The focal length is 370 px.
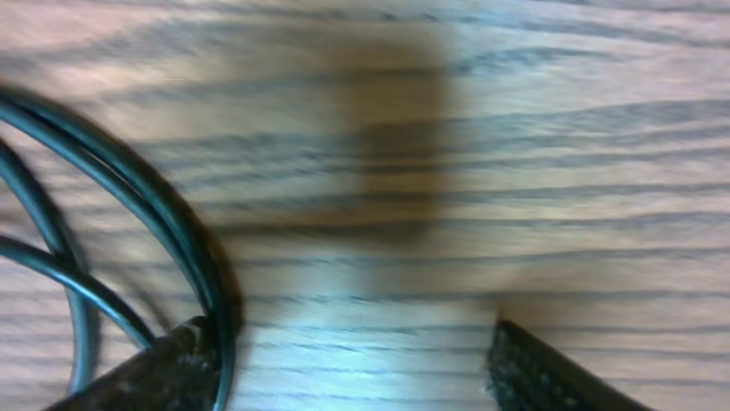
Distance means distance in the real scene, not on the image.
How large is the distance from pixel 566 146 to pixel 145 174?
9.8 cm

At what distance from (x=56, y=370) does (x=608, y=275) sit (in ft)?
0.50

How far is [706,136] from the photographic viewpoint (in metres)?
0.08

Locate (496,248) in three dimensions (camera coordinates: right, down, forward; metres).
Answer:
(0.033, 0.011, 0.090)

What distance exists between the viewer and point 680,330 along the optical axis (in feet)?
0.31

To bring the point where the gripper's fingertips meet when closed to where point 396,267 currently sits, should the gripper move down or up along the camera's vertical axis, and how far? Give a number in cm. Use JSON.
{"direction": "up", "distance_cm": 1.9}

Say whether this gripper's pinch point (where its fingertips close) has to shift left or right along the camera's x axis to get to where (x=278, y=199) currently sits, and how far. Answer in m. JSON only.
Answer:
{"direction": "left", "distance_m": 0.020}

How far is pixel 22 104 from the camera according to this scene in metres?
0.08

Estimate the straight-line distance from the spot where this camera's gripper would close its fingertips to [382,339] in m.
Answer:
0.007

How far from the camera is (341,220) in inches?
3.53

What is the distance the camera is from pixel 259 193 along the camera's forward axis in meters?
0.09

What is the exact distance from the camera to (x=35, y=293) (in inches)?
3.91

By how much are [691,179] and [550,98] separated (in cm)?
3.8

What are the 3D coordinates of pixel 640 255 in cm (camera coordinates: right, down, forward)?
(6.7, 1.2, 8.9)

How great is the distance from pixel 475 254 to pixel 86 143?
0.10 metres

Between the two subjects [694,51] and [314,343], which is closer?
[694,51]

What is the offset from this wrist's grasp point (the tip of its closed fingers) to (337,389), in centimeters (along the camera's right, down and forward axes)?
(-0.7, 1.7, 0.9)

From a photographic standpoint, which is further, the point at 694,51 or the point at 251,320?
the point at 251,320

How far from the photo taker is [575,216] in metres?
0.09

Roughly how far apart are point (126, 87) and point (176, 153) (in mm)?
18

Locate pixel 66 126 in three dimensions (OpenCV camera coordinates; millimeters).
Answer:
(-69, -18, 85)

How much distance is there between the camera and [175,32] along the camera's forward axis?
7.9cm

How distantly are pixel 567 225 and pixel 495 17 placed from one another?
5.0 centimetres

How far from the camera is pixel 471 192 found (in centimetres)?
8.6
